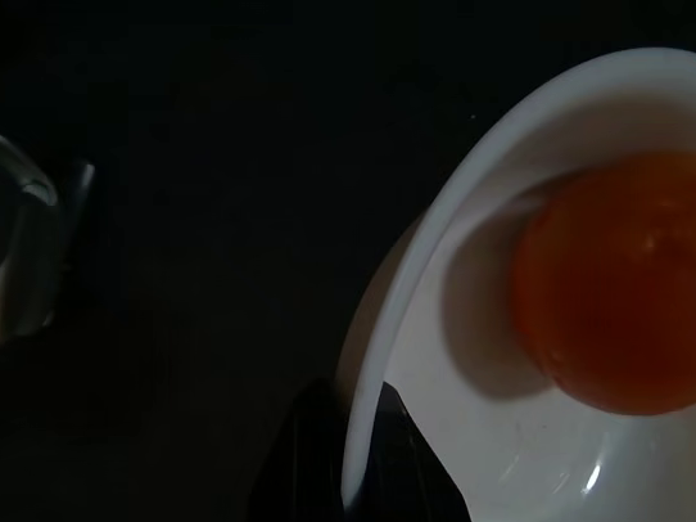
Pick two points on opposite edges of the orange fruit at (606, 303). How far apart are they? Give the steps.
True size ≈ 5.6 cm
Edge pixels: (606, 167), (606, 410)
Size in the image = 410 - 167 = 243 px
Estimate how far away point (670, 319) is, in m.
0.101
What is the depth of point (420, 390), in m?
0.129
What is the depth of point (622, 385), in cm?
11.1
